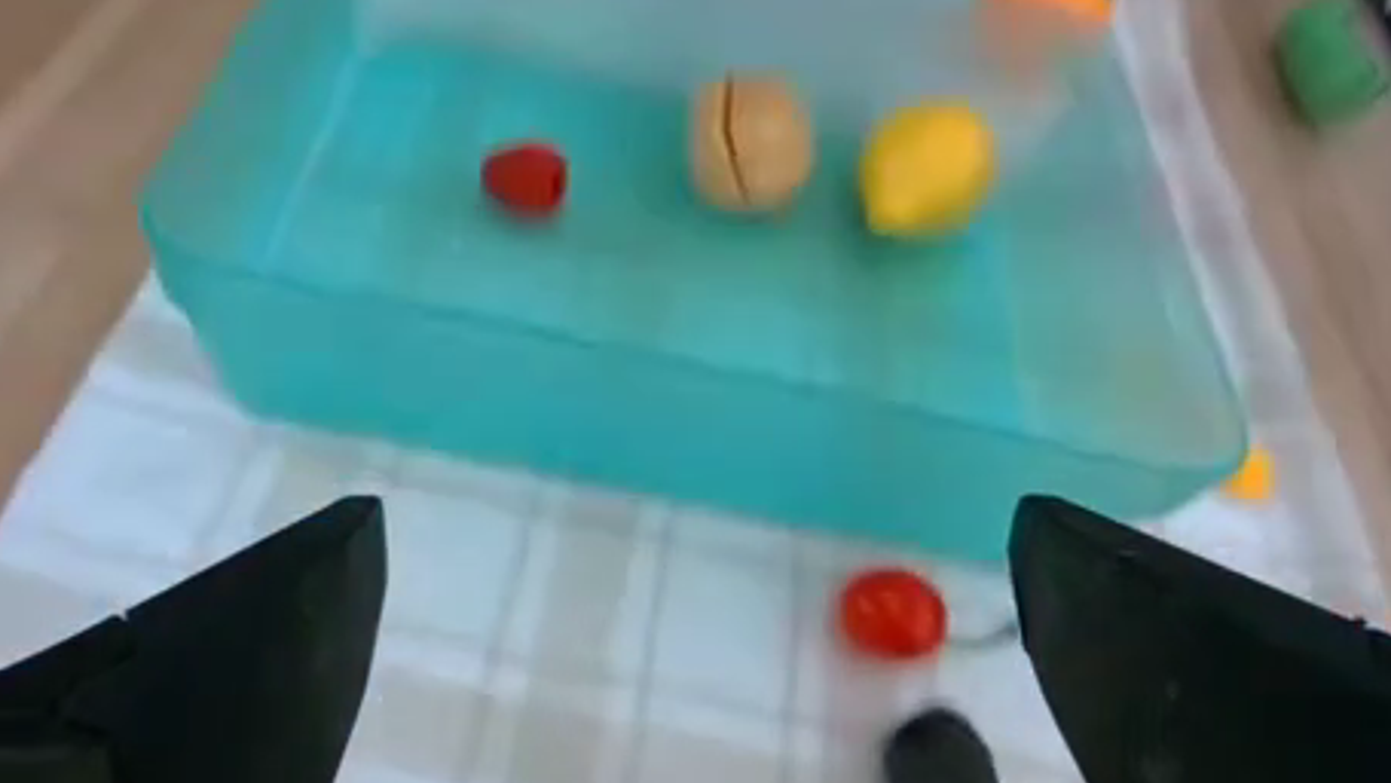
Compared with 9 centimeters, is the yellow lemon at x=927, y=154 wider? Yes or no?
no
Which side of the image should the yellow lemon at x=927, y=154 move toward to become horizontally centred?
left
